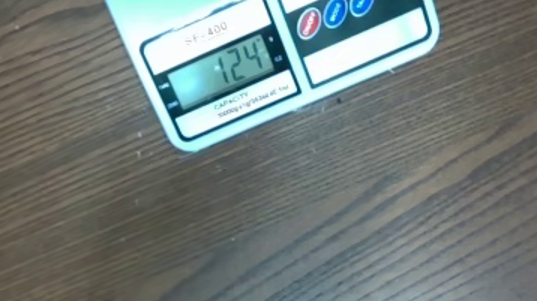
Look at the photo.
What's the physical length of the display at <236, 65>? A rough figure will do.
5 cm.
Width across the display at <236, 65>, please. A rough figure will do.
Something like 2 cm.
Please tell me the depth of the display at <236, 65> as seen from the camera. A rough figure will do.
I'd say 25 cm.
